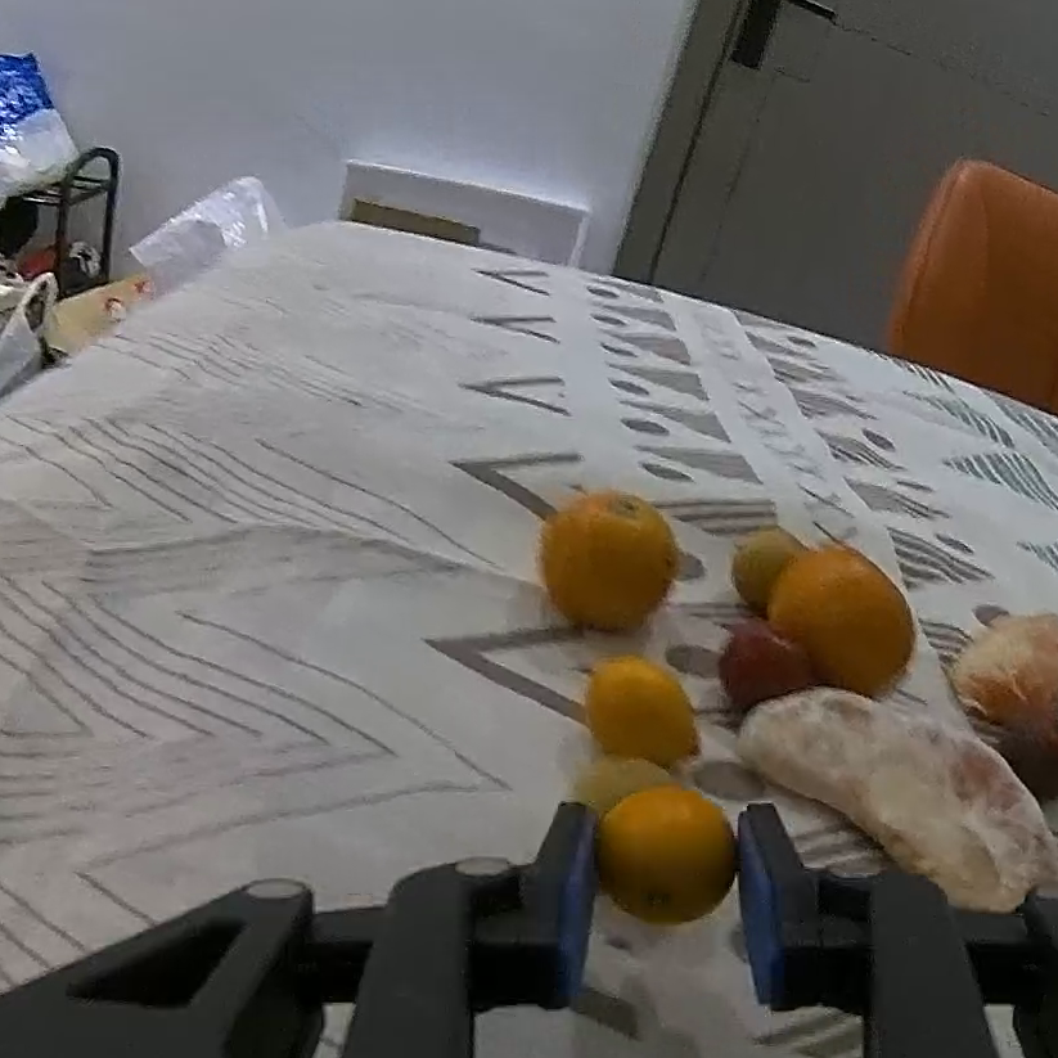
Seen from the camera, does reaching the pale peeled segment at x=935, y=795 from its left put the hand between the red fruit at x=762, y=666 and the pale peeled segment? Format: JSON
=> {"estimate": "yes"}
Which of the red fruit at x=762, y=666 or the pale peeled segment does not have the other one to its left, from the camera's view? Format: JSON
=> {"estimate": "the red fruit"}
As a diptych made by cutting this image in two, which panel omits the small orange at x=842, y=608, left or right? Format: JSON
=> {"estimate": "left"}
